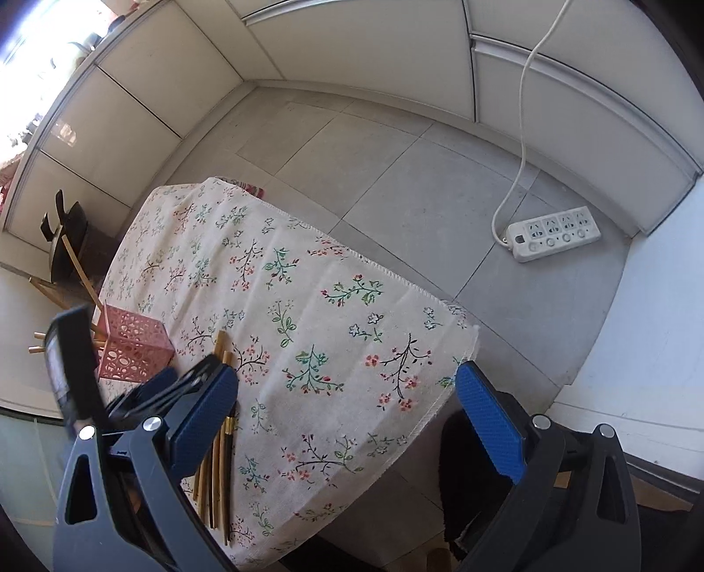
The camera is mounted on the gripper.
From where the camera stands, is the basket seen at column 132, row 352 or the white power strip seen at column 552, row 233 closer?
The basket, it seems.

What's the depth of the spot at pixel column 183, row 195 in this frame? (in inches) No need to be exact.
The depth is 17 inches.

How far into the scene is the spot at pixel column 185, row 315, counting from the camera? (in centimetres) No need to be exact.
The spot at pixel column 185, row 315 sits about 31 centimetres away.

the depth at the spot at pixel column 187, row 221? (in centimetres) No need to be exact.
Its depth is about 37 centimetres.

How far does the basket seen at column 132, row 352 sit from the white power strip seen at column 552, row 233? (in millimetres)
I'd say 673 millimetres.

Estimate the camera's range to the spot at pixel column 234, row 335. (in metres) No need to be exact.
Estimated at 0.27 metres.

